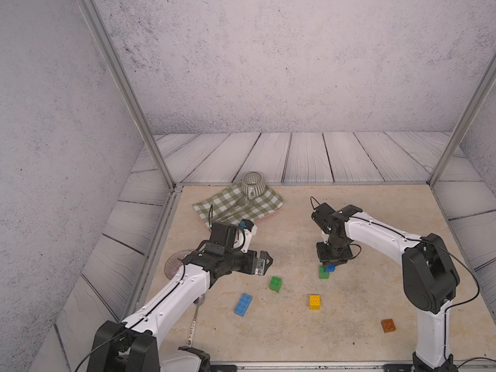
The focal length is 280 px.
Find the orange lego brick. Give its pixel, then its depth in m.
(387, 325), 0.827 m
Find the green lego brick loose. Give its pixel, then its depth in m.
(275, 283), 0.900 m
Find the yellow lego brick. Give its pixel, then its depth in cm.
(314, 300), 85.5 cm
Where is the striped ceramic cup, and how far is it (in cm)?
(253, 185), 113.1 cm
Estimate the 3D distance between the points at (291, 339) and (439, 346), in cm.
39.9
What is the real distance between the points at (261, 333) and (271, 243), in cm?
31.9
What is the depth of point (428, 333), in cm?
59.4
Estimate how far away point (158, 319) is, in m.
0.46
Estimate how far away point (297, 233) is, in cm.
106.3
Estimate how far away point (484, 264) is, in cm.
95.5
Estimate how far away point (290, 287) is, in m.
0.93
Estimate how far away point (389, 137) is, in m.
1.10
